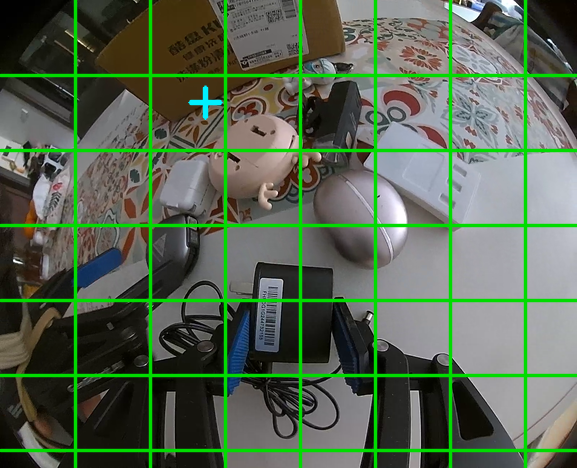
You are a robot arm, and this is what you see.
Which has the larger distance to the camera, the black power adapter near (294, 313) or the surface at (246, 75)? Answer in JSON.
{"value": "surface at (246, 75)"}
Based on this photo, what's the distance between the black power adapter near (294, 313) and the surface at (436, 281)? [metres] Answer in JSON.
{"value_m": 0.090}
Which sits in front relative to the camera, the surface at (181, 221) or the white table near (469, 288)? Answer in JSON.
{"value": "white table near (469, 288)"}
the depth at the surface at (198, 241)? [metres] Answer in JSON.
{"value_m": 0.161}
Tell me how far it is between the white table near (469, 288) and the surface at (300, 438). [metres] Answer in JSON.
{"value_m": 0.159}
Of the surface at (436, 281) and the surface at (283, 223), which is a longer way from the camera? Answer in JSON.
{"value": "surface at (283, 223)"}
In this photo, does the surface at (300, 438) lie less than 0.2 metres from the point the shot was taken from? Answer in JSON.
{"value": true}
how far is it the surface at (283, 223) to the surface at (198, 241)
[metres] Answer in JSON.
{"value_m": 0.068}
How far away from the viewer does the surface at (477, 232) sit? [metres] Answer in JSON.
{"value_m": 0.111}
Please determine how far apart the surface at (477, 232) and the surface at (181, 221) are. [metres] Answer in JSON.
{"value_m": 0.212}
